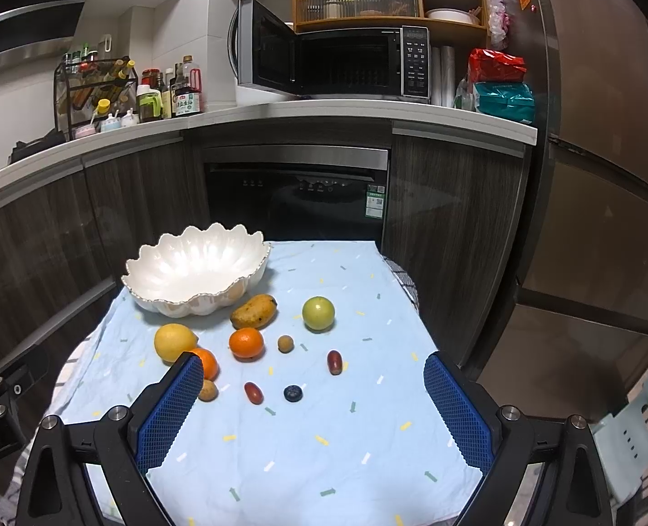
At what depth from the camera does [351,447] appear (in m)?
0.24

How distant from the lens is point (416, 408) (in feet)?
0.91

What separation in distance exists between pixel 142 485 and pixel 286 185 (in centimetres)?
75.5

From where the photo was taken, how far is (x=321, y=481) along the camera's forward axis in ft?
0.68

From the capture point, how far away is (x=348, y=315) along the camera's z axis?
1.426 feet

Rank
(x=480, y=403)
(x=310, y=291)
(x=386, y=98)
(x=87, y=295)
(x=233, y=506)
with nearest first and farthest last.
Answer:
(x=480, y=403) < (x=233, y=506) < (x=310, y=291) < (x=87, y=295) < (x=386, y=98)

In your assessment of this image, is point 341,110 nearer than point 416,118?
No

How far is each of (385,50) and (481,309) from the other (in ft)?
2.67

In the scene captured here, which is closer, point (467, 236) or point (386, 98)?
point (467, 236)

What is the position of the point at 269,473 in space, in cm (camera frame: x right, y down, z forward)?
(-5.1, 20.4, 21.1)

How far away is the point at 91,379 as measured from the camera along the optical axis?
273mm

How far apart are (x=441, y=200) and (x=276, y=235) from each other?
1.579 feet

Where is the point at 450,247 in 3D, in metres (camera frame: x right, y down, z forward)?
(0.314, -0.041, 0.643)

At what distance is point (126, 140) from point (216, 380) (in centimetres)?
64.8

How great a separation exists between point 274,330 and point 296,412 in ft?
0.49

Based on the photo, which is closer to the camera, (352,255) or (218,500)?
(218,500)

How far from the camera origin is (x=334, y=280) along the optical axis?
20.66 inches

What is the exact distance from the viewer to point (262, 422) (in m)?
0.27

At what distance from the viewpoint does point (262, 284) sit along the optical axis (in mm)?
510

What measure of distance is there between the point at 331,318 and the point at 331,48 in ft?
2.75

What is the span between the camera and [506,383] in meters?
0.61

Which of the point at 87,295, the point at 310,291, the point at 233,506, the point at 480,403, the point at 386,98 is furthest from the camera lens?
the point at 386,98

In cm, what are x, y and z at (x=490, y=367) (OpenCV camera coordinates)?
(44.9, 27.4, 61.4)
